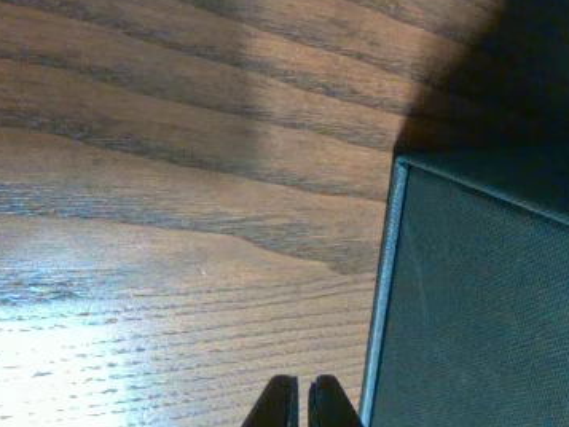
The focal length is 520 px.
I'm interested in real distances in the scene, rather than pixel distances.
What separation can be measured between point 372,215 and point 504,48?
63mm

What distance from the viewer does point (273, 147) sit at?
0.126 meters

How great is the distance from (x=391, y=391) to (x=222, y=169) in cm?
8.7

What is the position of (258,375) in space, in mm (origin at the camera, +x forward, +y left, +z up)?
(150, 7, -47)

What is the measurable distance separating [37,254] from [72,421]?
0.046 metres

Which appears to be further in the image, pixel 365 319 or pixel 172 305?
pixel 365 319

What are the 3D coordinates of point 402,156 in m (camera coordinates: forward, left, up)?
(0.142, -0.033, 0.016)

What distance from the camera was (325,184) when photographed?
13.7cm

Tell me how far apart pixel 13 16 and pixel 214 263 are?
0.221 ft

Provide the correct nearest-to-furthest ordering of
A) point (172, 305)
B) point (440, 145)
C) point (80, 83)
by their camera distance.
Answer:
point (80, 83)
point (172, 305)
point (440, 145)

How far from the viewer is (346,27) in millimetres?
123

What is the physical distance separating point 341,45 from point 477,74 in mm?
48

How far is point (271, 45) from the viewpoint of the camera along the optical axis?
11.6 cm

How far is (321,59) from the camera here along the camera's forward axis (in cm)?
12.3

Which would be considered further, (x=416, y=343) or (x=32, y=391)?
(x=416, y=343)

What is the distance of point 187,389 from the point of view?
0.139 m

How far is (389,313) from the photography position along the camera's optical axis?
0.153 metres

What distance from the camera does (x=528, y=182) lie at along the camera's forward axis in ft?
0.388

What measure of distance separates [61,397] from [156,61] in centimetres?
8.1

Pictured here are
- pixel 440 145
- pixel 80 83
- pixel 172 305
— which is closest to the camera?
pixel 80 83

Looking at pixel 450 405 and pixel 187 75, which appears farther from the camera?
pixel 450 405

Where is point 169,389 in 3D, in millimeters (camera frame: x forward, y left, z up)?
(137, 30, -46)

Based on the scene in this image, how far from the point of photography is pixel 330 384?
0.086m
